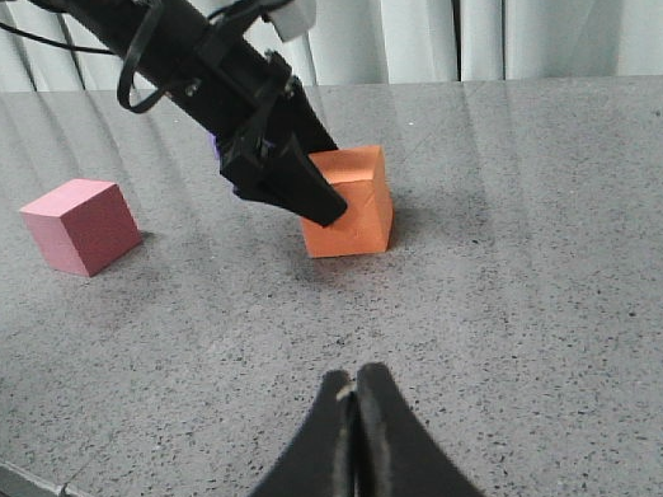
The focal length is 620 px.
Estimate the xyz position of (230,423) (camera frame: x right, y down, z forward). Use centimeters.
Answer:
(-5.3, 9.2, 33.2)

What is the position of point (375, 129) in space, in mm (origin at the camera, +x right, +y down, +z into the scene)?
(47, -128, 666)

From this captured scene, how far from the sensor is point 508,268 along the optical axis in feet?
1.288

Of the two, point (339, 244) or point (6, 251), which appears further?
point (6, 251)

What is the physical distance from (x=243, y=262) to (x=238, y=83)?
0.470 ft

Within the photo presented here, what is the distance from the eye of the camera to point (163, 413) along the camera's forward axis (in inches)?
13.83

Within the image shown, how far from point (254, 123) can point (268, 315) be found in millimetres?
123

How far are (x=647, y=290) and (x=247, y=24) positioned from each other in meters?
0.278

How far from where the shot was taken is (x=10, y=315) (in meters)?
0.488

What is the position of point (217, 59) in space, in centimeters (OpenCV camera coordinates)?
(-6.8, -11.4, 38.0)

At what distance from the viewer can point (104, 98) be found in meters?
1.084

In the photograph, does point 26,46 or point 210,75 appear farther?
point 26,46

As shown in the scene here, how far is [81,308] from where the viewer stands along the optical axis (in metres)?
0.473

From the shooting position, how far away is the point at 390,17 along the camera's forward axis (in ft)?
2.436

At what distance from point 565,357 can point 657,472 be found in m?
0.075

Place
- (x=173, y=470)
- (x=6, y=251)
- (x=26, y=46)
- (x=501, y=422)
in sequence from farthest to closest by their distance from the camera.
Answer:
(x=26, y=46)
(x=6, y=251)
(x=173, y=470)
(x=501, y=422)

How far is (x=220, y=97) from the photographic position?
391 mm

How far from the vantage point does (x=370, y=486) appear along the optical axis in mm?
85

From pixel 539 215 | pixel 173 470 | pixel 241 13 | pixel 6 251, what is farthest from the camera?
pixel 6 251

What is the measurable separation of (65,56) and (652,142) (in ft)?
3.265

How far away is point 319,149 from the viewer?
47.8cm

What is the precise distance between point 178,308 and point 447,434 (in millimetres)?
226

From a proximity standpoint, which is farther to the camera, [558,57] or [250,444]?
[558,57]
